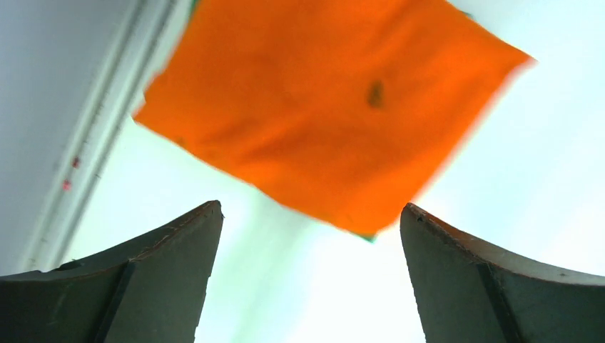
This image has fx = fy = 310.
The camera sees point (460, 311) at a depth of 9 cm.
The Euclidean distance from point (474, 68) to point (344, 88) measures 10 cm.
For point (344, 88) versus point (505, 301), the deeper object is point (344, 88).
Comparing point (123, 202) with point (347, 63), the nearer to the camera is point (347, 63).
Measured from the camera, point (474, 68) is 23 cm away.
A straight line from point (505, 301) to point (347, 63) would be 21 cm long.
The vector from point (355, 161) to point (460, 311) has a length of 17 cm.
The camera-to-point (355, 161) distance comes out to 25 cm.
